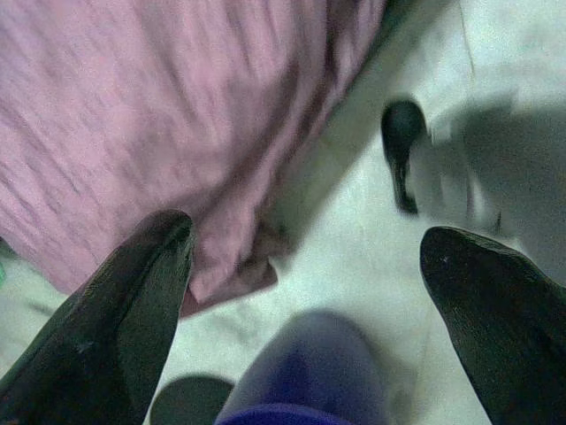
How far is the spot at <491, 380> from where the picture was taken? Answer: About 7.3 centimetres from the camera.
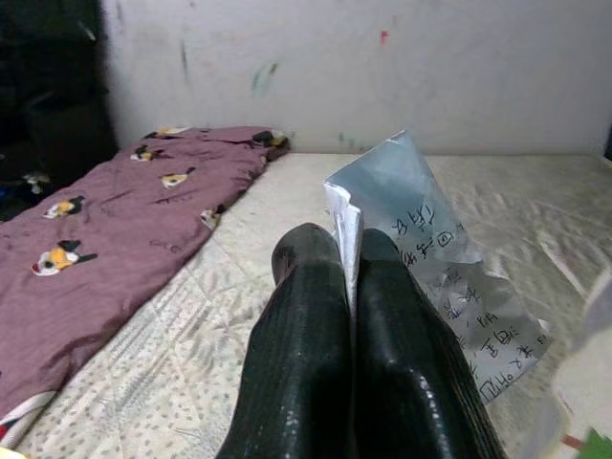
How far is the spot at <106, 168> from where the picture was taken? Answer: About 128.9 centimetres from the camera.
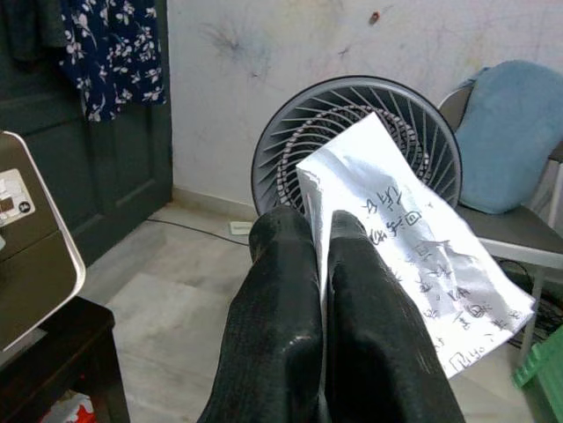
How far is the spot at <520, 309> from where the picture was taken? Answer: About 9.9 centimetres from the camera.
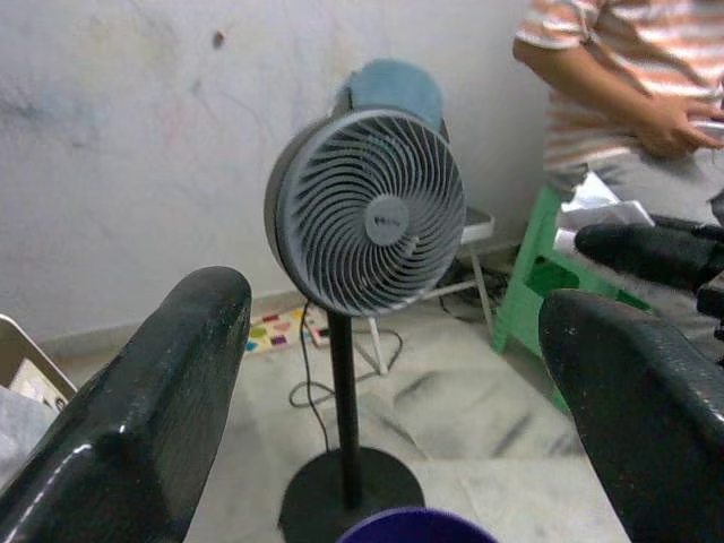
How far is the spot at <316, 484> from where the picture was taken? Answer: About 93.9 centimetres from the camera.
